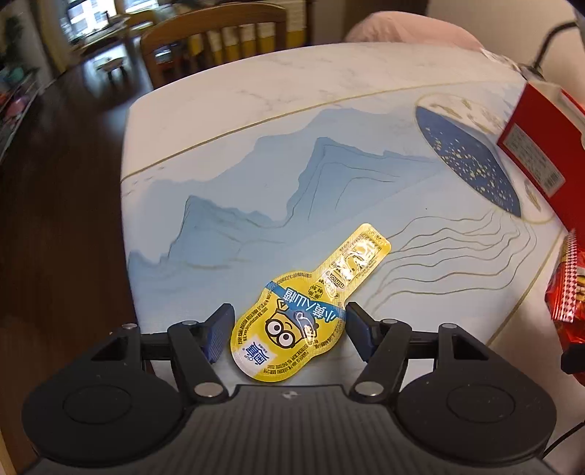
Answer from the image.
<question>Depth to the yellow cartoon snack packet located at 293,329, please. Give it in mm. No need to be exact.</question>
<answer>145 mm</answer>
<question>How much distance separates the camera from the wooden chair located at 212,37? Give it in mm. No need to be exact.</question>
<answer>1285 mm</answer>
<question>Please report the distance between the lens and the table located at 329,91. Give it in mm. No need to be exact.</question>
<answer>306 mm</answer>
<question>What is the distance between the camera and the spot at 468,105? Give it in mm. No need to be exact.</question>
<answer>326 mm</answer>
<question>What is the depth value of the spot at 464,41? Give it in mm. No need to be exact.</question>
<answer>574 mm</answer>
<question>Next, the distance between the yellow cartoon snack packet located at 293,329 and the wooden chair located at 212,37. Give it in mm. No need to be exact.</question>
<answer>1810 mm</answer>
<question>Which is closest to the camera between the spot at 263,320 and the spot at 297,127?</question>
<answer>The spot at 263,320</answer>
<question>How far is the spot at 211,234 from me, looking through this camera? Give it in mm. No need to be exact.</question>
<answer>199 mm</answer>
